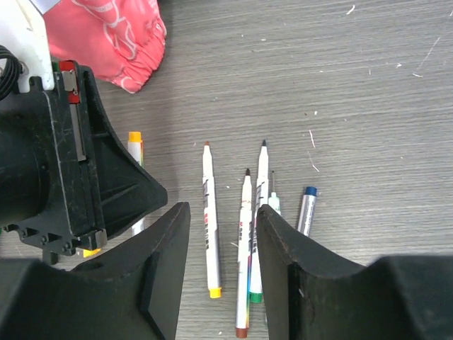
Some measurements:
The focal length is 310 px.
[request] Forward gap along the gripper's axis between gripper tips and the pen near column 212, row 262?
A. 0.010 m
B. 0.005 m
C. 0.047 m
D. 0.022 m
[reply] D. 0.022 m
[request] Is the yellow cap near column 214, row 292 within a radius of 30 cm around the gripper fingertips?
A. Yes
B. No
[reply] A. Yes
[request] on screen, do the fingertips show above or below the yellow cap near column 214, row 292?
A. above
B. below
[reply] A. above
